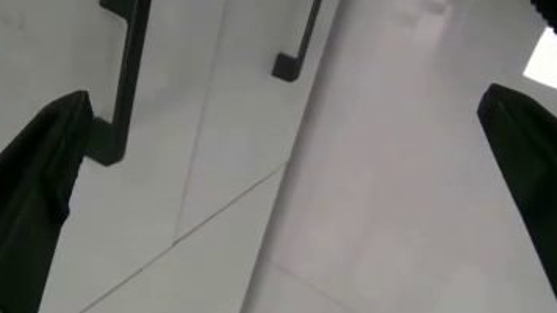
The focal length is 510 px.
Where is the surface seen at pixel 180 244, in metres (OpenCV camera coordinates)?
(-0.073, 0.066, 0.379)

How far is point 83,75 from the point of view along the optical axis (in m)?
0.229

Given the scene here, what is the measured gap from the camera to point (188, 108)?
1.010 feet

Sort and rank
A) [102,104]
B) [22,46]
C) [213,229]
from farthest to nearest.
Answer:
[213,229], [102,104], [22,46]

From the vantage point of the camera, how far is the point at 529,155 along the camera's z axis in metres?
0.106

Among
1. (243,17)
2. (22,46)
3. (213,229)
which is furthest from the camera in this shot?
(213,229)

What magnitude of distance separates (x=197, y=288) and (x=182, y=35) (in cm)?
25.4

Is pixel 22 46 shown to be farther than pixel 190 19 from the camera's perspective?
No

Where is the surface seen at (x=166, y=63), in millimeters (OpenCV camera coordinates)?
(-61, -51, 273)

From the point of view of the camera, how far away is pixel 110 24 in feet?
0.749

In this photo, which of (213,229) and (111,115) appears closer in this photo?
(111,115)

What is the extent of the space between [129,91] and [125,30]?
0.029 meters

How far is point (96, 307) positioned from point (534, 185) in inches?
11.19

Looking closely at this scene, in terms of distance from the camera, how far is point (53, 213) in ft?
0.334

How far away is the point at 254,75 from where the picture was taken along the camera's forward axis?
35.7cm

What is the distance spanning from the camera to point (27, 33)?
0.642ft

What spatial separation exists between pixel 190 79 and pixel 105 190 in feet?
0.261

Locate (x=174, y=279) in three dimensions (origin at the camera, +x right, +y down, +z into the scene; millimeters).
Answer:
(-81, 95, 398)

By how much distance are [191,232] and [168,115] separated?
0.121 metres

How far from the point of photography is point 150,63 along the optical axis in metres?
0.264

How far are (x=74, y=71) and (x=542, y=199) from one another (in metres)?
0.193

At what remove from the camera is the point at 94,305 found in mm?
317

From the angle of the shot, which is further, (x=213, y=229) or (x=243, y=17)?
(x=213, y=229)
